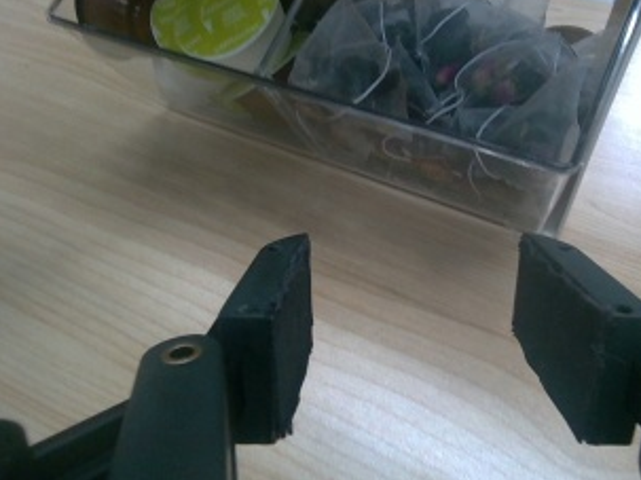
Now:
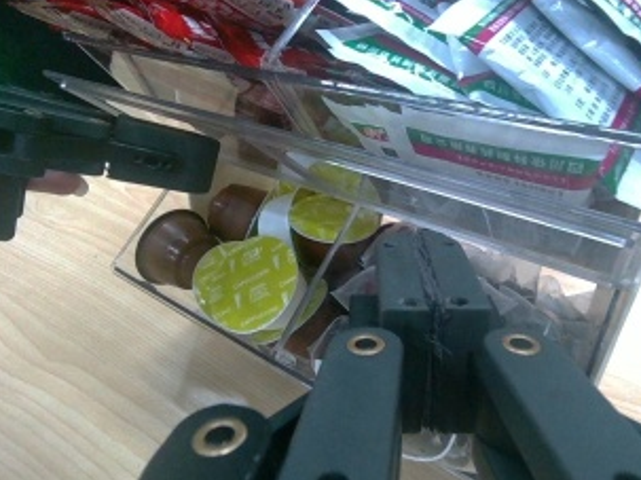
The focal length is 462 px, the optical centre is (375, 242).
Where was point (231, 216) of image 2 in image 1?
out of view
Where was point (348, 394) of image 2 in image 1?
on the gripper
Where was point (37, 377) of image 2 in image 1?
out of view
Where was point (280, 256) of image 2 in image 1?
out of view
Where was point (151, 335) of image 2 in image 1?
[106, 131]
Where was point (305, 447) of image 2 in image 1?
on the gripper
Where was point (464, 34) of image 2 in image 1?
out of view
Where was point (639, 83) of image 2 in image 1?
out of view
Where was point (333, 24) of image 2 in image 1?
out of view
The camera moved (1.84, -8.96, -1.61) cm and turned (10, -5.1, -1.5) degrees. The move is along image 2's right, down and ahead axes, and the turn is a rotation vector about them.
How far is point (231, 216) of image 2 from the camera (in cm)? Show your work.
Match in image 1: out of view, so can't triangulate
Depth by eye ~ 29.6 cm
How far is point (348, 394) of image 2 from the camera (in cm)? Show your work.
Match in image 1: it moves with the camera, so can't triangulate
Depth by eye ~ 6.2 cm
